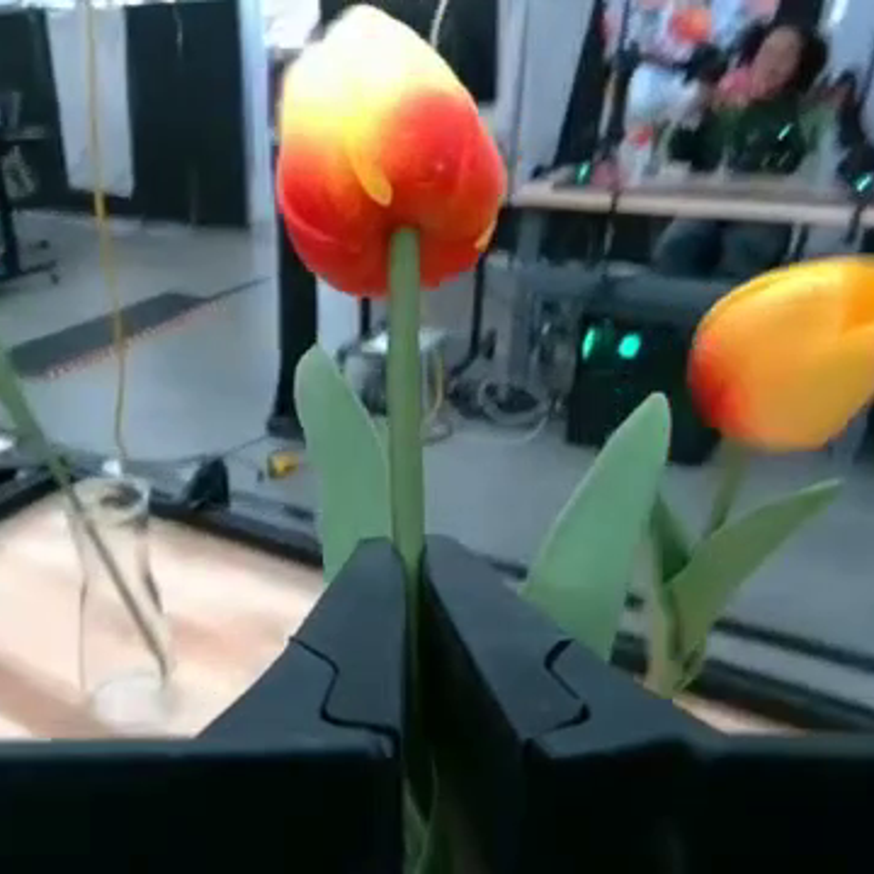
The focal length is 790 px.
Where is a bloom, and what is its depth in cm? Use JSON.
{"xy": [389, 159], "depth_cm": 10.2}
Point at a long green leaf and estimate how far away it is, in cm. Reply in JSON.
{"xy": [736, 549], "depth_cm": 21.7}
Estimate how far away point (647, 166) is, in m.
3.027
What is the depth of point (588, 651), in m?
0.071
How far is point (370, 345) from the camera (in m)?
3.600
